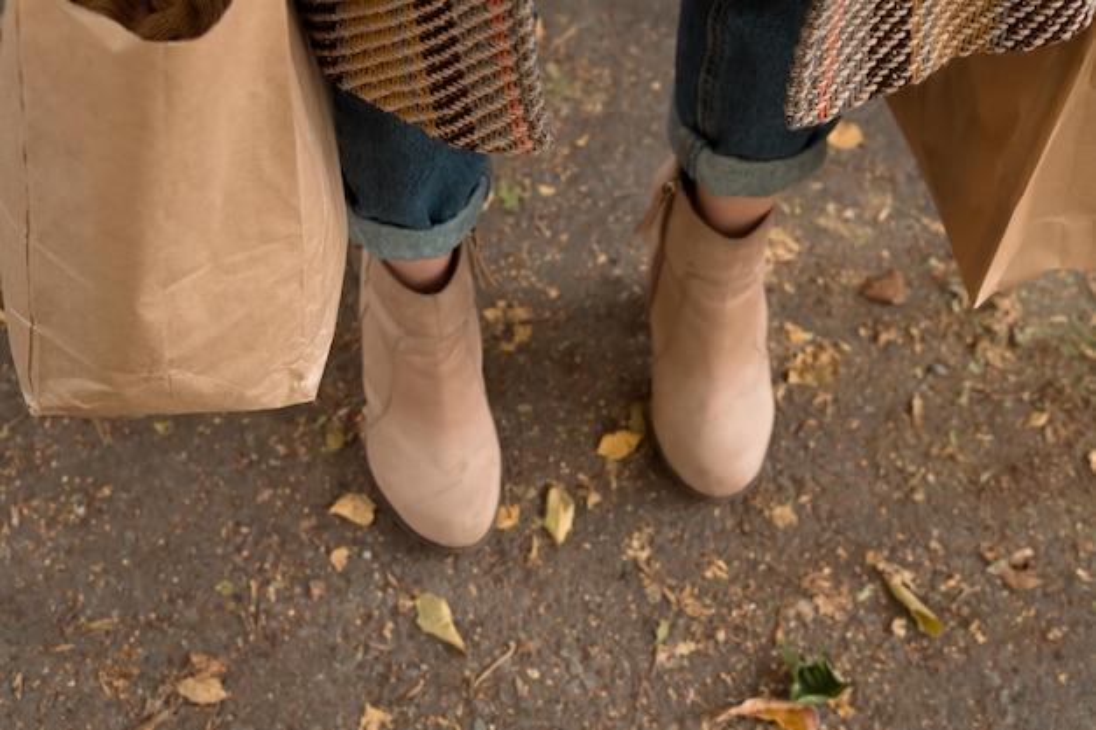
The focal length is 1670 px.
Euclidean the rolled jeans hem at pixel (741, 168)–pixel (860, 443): 12.8 in
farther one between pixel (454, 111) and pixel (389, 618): pixel (389, 618)
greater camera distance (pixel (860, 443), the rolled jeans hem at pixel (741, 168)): pixel (860, 443)
